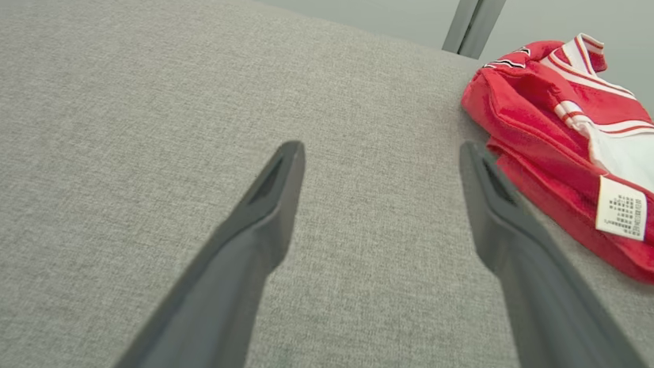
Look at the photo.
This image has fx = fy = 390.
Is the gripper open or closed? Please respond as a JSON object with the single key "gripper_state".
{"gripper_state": "open"}
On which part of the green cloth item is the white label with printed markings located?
The cloth item bearing the white label is red and white rather than green, and the label is on its lower right part in the image.
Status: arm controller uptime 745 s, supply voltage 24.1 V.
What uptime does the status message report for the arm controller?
745 s
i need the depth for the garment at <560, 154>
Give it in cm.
about 22.0 cm
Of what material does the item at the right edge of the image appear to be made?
Fabric
